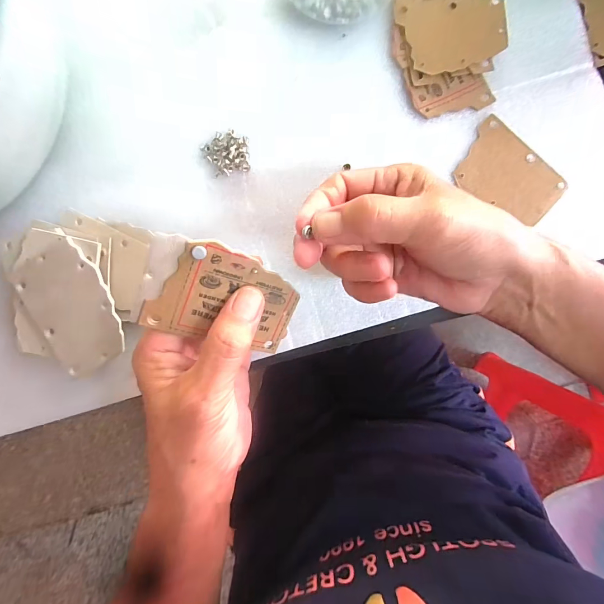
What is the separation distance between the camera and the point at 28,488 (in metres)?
1.013

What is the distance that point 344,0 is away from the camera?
237 millimetres

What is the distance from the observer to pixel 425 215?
0.157 meters

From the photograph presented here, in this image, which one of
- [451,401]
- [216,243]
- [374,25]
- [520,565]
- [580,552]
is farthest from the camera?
[580,552]

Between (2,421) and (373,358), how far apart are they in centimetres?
33.8

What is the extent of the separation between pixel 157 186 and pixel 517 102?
27.5 centimetres

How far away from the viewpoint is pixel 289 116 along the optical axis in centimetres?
25.5

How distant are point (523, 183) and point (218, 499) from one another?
0.298 m

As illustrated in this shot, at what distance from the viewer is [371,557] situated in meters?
0.224

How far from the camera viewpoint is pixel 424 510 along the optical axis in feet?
0.904

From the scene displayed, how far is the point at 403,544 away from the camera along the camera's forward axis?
227mm

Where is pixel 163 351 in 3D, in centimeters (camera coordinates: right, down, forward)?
(-7.4, 2.6, 18.2)

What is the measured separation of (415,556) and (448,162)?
268 mm

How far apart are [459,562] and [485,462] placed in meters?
0.152

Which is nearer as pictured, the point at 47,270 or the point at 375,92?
the point at 47,270

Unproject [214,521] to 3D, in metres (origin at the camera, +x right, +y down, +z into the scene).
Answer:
(-0.055, 0.138, 0.215)

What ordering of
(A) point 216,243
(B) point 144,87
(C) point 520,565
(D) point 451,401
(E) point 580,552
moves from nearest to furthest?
(A) point 216,243, (C) point 520,565, (B) point 144,87, (D) point 451,401, (E) point 580,552

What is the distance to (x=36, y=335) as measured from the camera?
23.3 centimetres

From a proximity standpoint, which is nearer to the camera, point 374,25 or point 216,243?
point 216,243

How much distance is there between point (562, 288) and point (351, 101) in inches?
7.70

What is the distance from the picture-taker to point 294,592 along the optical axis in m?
0.219

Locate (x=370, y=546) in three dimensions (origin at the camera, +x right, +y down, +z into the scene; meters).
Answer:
(0.047, 0.168, 0.235)

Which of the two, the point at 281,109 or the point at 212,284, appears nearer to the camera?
the point at 212,284
